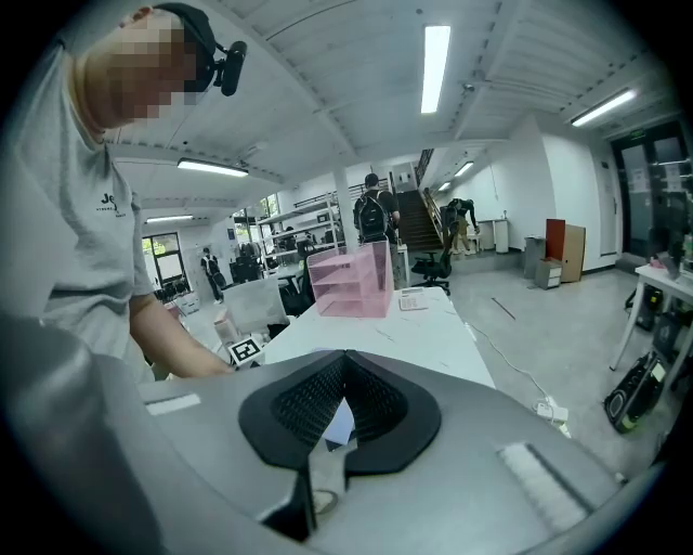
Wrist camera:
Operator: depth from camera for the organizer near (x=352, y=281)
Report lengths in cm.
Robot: 65.3 cm
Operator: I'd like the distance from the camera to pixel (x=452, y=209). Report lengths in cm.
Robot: 287.2 cm
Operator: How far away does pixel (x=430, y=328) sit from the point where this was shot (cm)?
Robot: 50.7 cm
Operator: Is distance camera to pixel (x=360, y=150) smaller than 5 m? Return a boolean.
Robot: True
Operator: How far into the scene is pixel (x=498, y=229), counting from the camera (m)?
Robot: 2.784 m
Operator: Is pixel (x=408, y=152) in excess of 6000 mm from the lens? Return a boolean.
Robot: False
